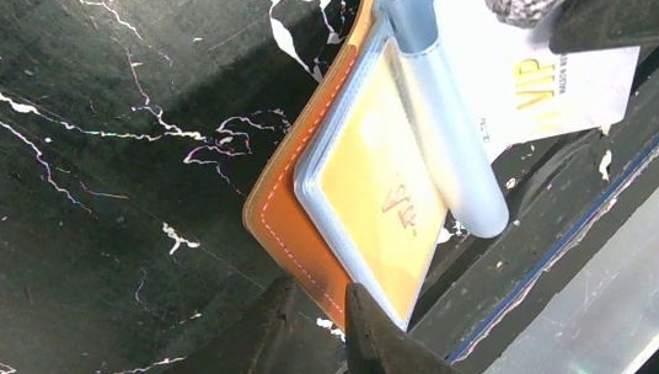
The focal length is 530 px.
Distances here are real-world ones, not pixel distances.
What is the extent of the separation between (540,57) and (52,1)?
13.1 cm

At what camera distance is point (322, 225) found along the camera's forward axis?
0.451 feet

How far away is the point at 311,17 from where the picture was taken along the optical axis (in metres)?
0.156

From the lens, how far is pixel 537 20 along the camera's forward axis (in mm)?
149

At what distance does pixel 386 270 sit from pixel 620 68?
9.6 cm

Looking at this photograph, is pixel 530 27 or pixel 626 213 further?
pixel 626 213

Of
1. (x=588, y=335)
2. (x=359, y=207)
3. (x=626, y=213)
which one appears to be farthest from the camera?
(x=588, y=335)

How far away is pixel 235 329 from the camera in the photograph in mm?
101

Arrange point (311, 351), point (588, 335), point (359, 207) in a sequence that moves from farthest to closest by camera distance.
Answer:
point (588, 335) → point (311, 351) → point (359, 207)

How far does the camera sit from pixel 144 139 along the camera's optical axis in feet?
0.473

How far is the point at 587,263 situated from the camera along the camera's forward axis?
0.382 metres

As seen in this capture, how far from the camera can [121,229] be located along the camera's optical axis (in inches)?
6.04

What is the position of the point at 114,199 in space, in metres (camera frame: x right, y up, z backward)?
(-0.060, -0.004, -0.148)

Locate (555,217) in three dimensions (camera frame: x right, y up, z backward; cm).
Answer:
(13.6, -1.8, -31.9)

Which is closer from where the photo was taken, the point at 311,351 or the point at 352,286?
the point at 352,286

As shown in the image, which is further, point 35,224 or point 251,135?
point 251,135

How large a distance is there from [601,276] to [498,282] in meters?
0.149

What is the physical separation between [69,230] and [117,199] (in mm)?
15

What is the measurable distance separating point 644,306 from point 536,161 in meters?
0.383

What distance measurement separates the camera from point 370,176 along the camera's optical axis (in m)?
0.153

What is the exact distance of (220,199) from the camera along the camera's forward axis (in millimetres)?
169

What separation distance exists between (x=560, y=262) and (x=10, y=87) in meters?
0.330

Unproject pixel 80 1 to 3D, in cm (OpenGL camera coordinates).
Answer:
(-5.5, 4.1, -12.0)
